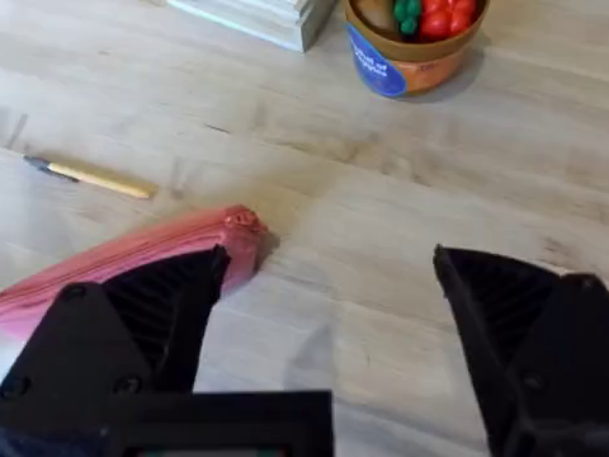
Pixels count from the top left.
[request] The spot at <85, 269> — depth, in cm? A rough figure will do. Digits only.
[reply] 38
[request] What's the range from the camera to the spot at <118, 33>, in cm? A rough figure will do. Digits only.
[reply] 56
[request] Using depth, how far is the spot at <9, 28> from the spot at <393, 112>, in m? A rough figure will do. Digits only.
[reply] 0.47
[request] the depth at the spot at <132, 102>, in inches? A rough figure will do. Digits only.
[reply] 21
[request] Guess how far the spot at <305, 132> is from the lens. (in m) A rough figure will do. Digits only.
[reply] 0.50
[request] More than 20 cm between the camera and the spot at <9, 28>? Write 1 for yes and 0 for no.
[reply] 1
